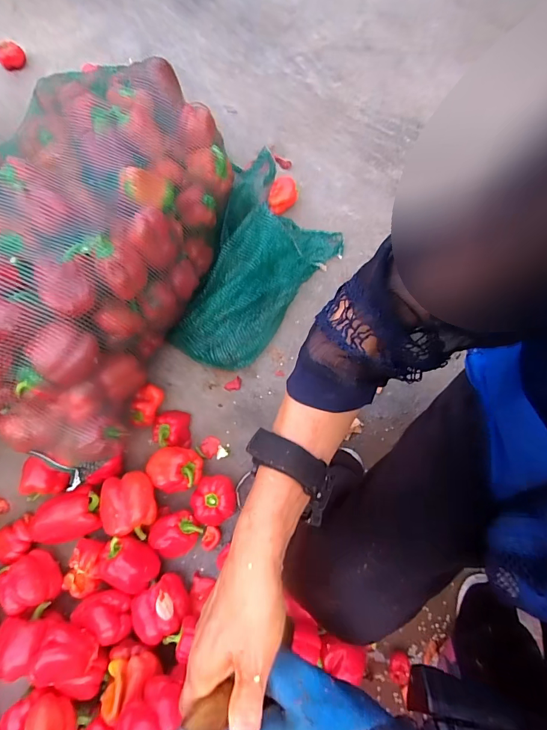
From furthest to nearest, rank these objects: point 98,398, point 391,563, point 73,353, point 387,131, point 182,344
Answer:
point 387,131 > point 182,344 > point 98,398 > point 73,353 > point 391,563

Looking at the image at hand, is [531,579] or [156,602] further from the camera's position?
[156,602]

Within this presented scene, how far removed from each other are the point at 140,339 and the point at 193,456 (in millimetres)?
229

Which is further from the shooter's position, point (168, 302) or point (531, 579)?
point (168, 302)

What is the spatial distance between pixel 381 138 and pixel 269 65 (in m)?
0.434

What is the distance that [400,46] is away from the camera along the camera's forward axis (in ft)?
3.820

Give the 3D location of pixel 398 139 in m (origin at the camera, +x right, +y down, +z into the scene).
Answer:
(0.338, -0.608, 1.028)

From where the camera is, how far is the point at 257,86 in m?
1.083

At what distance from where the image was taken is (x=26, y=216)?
0.549 metres

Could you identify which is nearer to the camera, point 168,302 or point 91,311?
point 91,311

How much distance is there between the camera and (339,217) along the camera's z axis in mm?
930

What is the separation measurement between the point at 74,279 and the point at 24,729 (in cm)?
64.1

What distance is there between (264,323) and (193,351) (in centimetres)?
16.7

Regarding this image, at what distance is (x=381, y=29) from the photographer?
3.796ft

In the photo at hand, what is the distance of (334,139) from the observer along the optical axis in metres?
1.029

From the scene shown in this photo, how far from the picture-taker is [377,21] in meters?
1.163

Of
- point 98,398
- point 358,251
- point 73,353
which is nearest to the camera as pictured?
point 73,353

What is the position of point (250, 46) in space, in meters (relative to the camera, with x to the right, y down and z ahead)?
(-0.067, -0.952, 1.141)

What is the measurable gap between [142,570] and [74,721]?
0.696 feet

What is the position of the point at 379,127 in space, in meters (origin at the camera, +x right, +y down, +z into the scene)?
(0.293, -0.657, 1.054)

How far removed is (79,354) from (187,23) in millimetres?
1212

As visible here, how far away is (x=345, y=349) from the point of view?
0.281m

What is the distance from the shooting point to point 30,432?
580 millimetres
